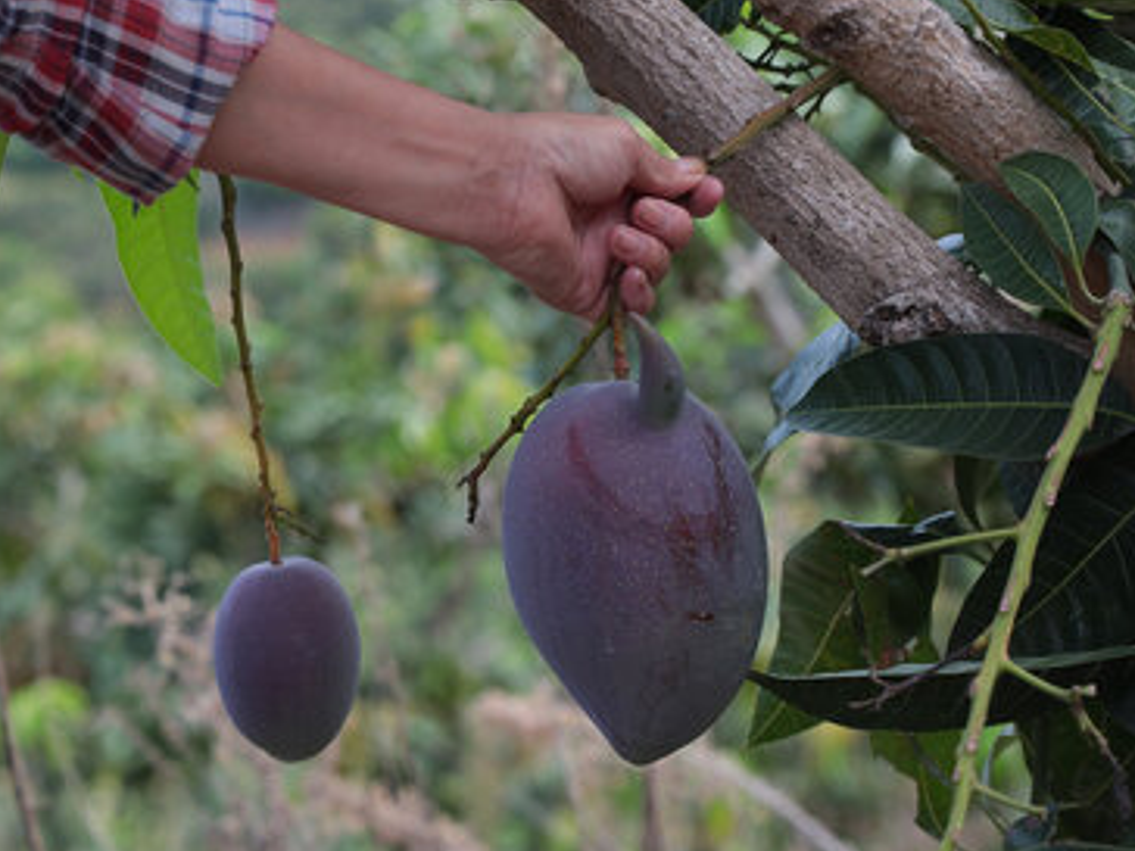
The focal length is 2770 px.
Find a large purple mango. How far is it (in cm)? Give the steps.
Location: (637, 553)
Opposite edges: (634, 322), (662, 755)
Size in the image = sqrt((662 - 634)^2 + (755 - 322)^2) = 434 px
Actual size: about 17.0 cm
Distance = focal length * actual size / size in the image = 2770 * 17.0 / 434 = 108.5 cm
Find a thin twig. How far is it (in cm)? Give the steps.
Location: (247, 360)
Opposite edges: (222, 176), (275, 562)
Size in the image = sqrt((275 - 222)^2 + (562 - 176)^2) = 390 px
Actual size: about 18.3 cm
Distance = focal length * actual size / size in the image = 2770 * 18.3 / 390 = 130.0 cm
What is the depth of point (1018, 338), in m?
1.179
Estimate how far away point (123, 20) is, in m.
1.067
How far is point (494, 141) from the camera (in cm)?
114.1
